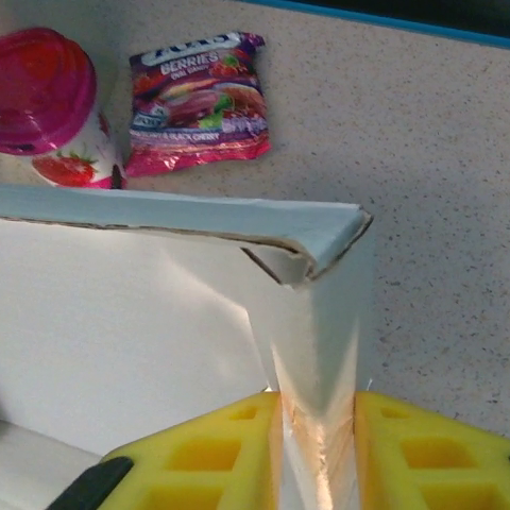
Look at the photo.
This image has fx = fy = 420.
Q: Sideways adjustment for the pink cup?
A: Left: 17.4 cm
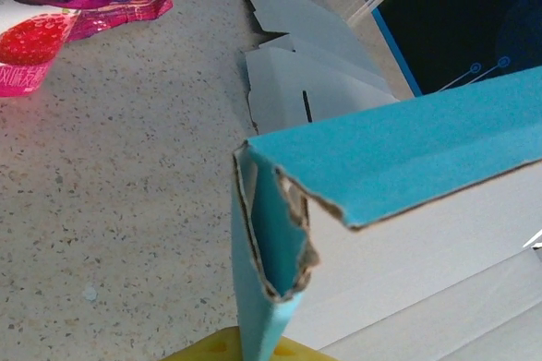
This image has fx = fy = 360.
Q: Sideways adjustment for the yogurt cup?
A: Left: 11.7 cm
